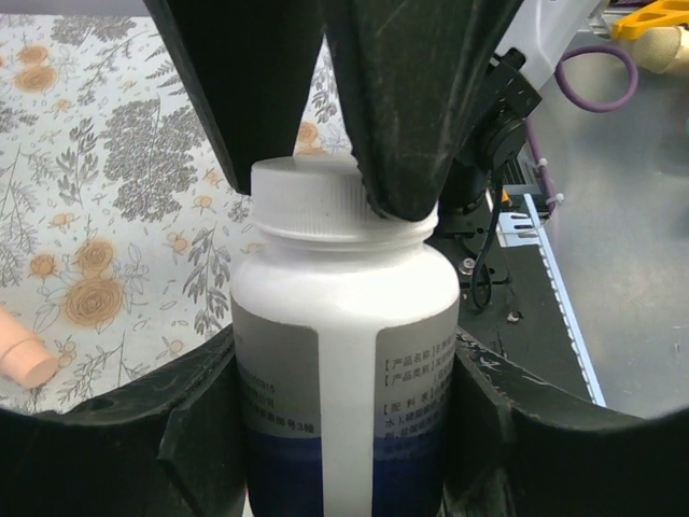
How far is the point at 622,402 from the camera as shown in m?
0.334

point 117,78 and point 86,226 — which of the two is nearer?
point 86,226

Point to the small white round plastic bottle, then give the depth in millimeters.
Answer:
(346, 323), 80 millimeters

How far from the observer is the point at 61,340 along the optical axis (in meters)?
0.337

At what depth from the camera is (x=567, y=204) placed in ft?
1.418

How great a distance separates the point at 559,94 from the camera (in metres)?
0.513

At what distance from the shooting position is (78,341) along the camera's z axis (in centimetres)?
33.7

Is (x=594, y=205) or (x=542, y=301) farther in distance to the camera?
(x=594, y=205)

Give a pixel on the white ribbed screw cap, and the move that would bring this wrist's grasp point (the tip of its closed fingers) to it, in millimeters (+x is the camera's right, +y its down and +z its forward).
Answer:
(319,199), offset (-5, -30, -70)

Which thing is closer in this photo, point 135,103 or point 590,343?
point 590,343

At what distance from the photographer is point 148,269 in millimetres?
372

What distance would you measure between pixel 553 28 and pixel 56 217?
1.322ft

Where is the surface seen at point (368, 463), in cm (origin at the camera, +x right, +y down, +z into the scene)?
(0.5, 4.0, 9.0)

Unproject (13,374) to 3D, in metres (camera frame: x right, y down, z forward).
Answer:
(-0.216, 0.076, 0.301)

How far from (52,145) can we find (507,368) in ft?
1.554

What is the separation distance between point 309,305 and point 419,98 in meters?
0.039

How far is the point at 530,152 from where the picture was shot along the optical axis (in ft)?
1.524

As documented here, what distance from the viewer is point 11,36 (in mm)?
513
